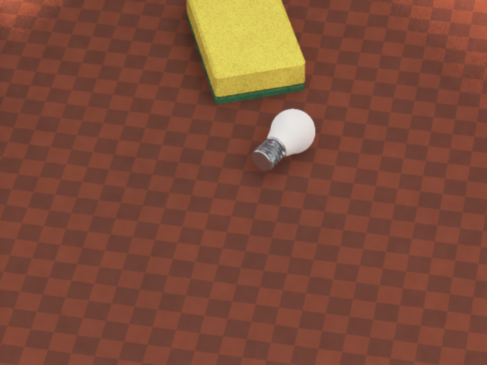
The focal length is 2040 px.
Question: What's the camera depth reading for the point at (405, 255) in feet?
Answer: approx. 4 feet

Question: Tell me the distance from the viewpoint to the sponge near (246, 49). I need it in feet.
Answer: approx. 5 feet

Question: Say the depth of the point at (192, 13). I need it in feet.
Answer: approx. 5 feet

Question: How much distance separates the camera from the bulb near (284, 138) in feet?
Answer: approx. 4 feet

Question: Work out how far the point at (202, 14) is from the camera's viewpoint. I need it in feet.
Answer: approx. 5 feet

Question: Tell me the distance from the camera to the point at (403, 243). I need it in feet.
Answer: approx. 4 feet

